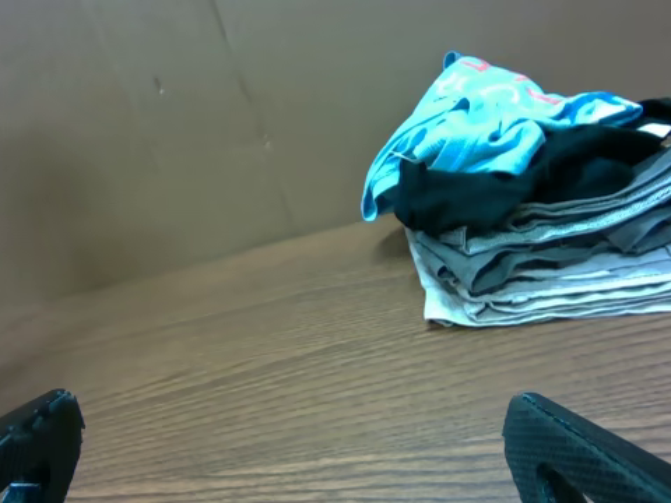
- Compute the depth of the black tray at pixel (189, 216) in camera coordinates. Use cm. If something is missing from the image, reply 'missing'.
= missing
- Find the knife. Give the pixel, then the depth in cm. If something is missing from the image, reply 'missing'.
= missing
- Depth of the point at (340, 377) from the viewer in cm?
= 37.2
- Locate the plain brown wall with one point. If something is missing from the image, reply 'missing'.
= (59, 140)
